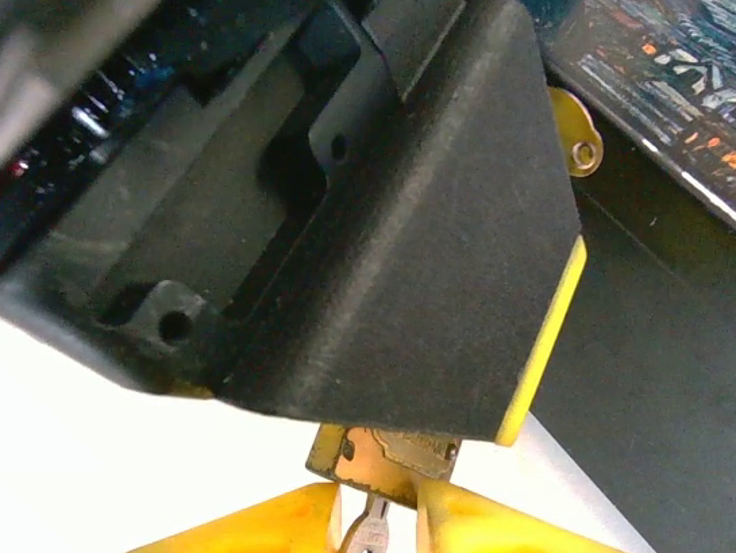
From the end effector fingertips to the padlock located at x=380, y=461 it is 11 millimetres.
The planar move that aligns the end effector with the black housing located at x=389, y=238 is 1 millimetre to the right and 55 millimetres up.
For the jaws to reach the key located at x=368, y=549, they need to travel 2 millimetres to the left, 8 millimetres down and 2 millimetres back.
